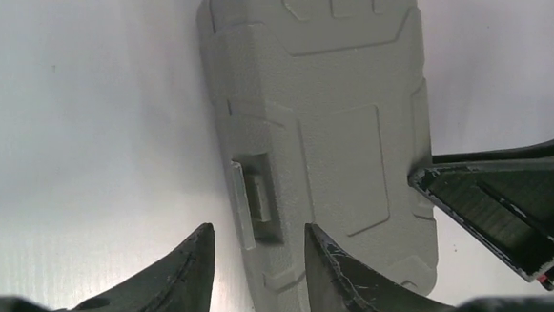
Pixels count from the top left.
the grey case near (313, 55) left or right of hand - right
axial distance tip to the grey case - 0.088 m
